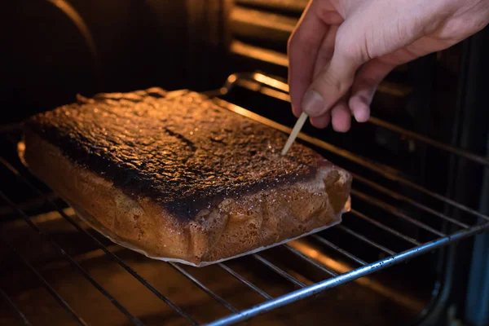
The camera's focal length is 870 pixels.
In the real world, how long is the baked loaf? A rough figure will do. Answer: About 9 inches
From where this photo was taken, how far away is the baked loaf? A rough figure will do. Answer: About 25 inches
